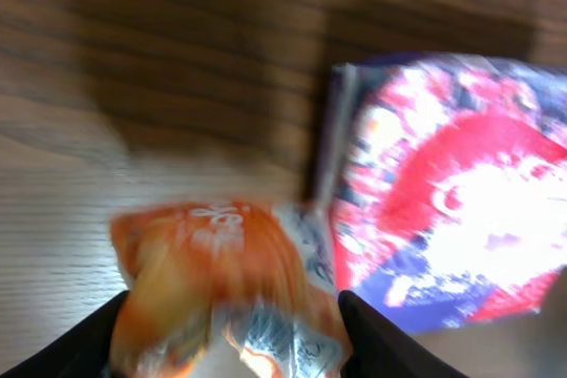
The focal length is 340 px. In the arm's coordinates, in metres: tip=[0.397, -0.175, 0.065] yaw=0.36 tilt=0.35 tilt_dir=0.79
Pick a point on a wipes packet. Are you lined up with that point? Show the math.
Wipes packet: at (244, 297)
Going straight down, the gripper lands at: (230, 310)
Error right in the picture ≈ 0.000 m
Error up in the picture ≈ 0.009 m
Picture right, in the arm's axes = (cos(yaw), sin(yaw)) = (cos(0.36), sin(0.36)) = (0.936, 0.352)
Picture up, in the arm's axes = (-sin(yaw), cos(yaw)) = (-0.352, 0.936)
Move = error right × picture right + error up × picture up = 0.000 × (0.936, 0.352) + 0.009 × (-0.352, 0.936) = (-0.003, 0.008) m
Target = tip + move = (0.397, -0.175) + (-0.003, 0.008) = (0.394, -0.167) m
Distance to move = √((-0.003)² + 0.008²) = 0.009 m
Lined up (within 0.02 m)? 0.009 < 0.02, so yes
